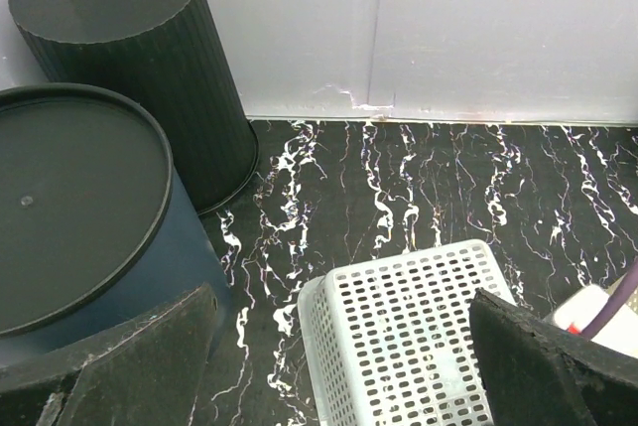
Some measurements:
[INFO] the round black lid at <52, 151> ahead of fingertips along the approach axis: 20cm.
[INFO] lateral gap from the jaws to the round black lid at <52, 151>: Left by 24cm.
[INFO] gripper tip distance to the black ribbed cylinder at <136, 47>: 38cm.
